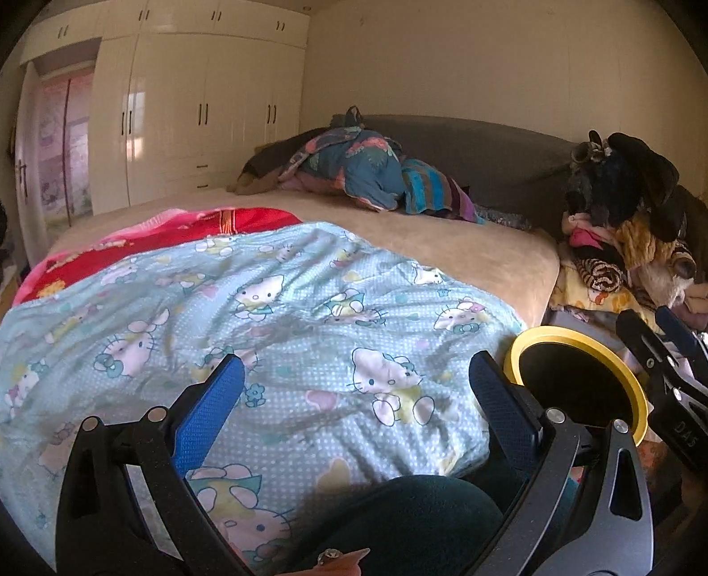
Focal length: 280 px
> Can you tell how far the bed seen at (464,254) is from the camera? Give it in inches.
30.5 in
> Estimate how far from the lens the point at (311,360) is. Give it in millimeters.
312 mm
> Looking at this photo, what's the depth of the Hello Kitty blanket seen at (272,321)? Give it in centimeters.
39.3 cm
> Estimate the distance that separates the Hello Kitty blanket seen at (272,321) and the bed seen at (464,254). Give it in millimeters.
610 mm
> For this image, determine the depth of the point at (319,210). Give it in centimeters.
114.4 cm
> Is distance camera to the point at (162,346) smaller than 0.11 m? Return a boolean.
false
